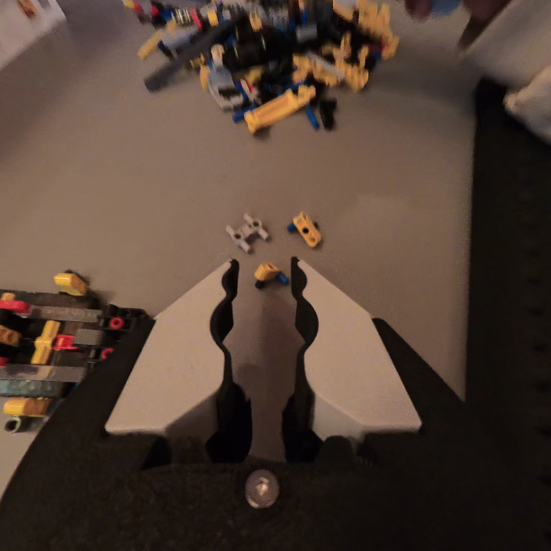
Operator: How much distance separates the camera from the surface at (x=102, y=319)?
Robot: approximately 5.8 inches
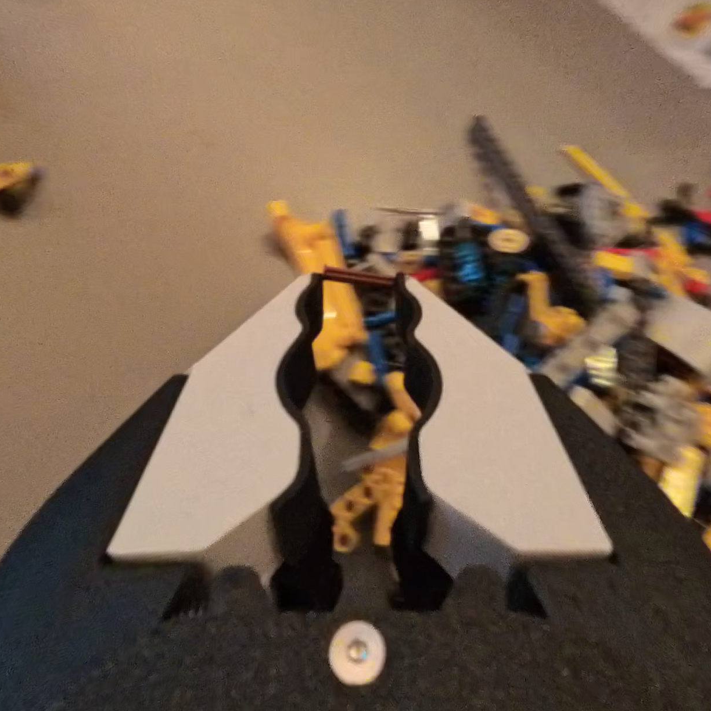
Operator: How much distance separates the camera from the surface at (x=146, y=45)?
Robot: approximately 8.4 inches
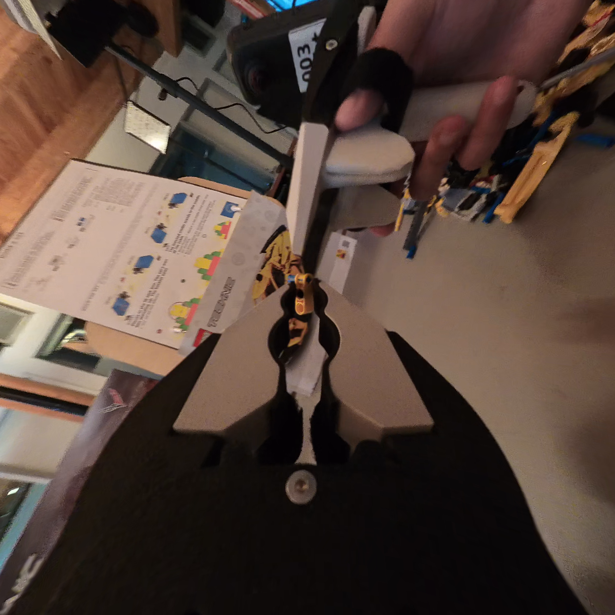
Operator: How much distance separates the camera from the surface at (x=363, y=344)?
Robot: approximately 3.6 inches
